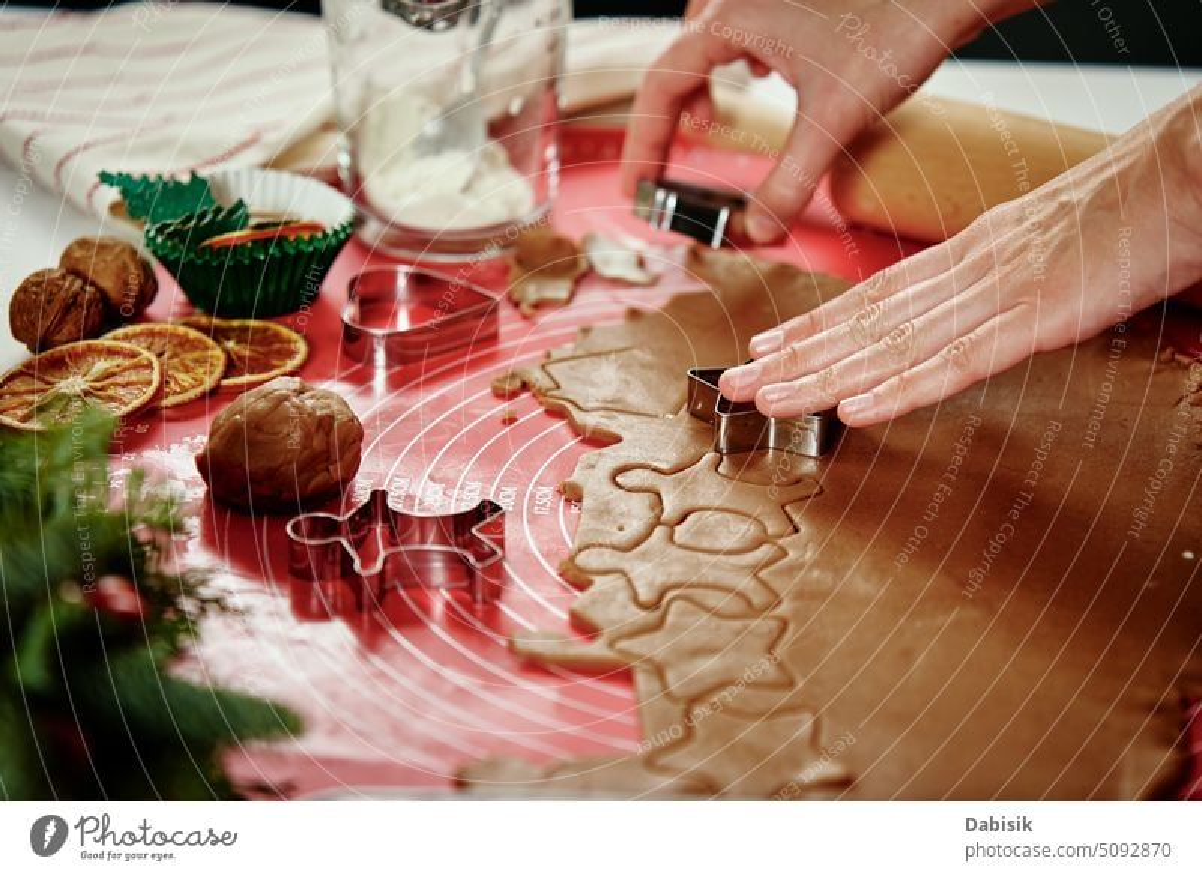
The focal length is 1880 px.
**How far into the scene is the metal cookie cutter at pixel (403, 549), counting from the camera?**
Around 503 mm.

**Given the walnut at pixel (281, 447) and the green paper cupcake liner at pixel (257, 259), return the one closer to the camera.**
It looks like the walnut is nearer.

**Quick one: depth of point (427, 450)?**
559 mm.

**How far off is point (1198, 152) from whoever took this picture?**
533 mm from the camera.

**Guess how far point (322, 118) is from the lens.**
I'd estimate 735 mm.

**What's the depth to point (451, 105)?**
Maybe 694 mm.

